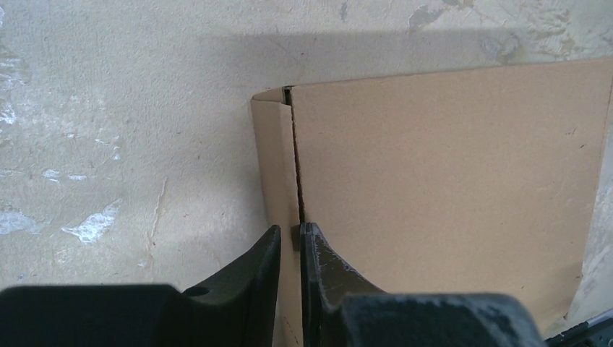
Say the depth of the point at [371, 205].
6.4 inches.
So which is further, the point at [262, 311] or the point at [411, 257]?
The point at [411, 257].
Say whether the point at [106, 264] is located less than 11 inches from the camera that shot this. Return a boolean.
True
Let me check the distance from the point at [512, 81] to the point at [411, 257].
4.8 inches.
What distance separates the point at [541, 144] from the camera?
8.1 inches.
